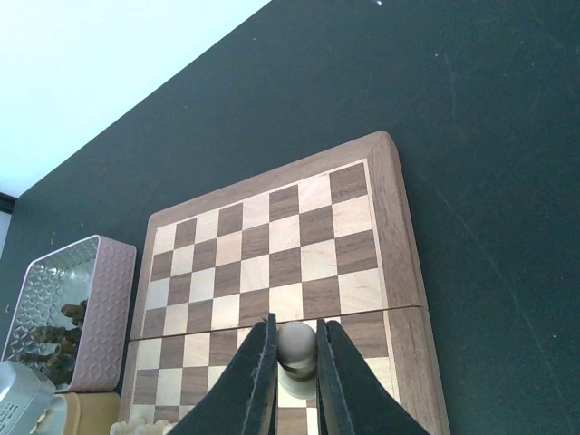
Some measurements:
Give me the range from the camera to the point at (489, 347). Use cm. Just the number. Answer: 21.7
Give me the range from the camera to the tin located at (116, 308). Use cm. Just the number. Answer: 40.2
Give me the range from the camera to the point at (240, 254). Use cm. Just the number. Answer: 32.1
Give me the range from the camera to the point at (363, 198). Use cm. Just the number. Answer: 27.4
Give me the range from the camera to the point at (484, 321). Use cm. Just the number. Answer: 22.4
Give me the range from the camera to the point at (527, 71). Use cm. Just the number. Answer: 26.6
